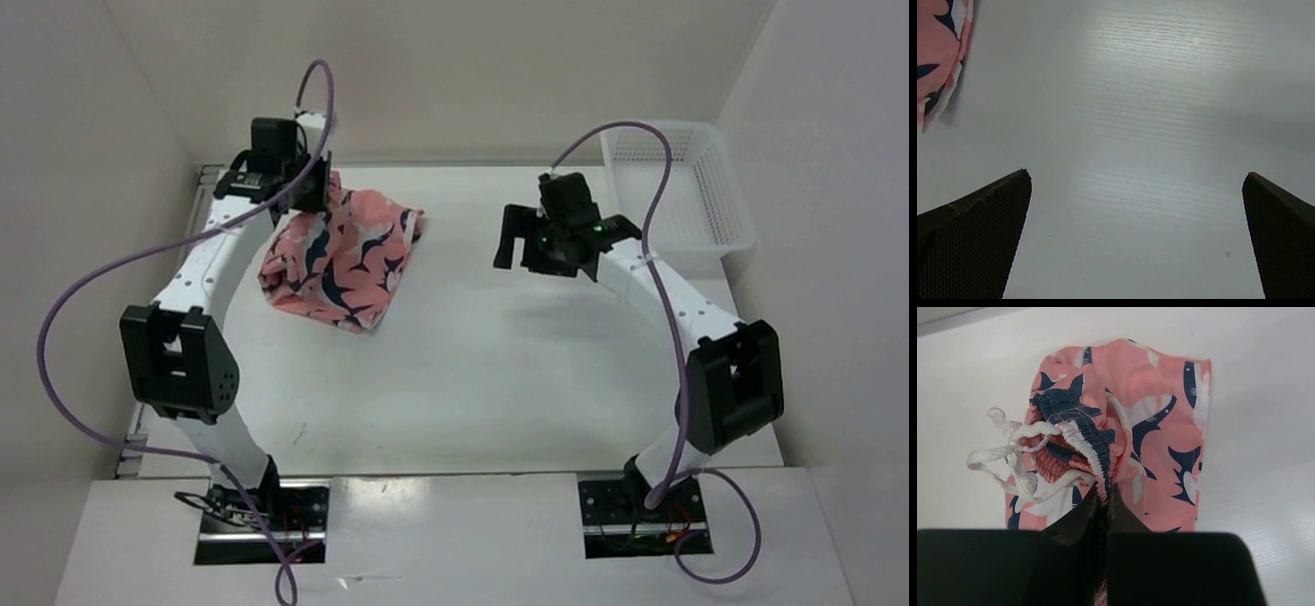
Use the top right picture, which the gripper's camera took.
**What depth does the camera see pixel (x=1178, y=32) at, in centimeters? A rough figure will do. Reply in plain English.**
The distance between the lens and pixel (x=1178, y=32) is 28 cm.

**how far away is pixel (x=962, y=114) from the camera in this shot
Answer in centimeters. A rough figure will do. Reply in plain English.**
From where the picture was taken, pixel (x=962, y=114) is about 38 cm away.

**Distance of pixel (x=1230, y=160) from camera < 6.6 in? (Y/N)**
N

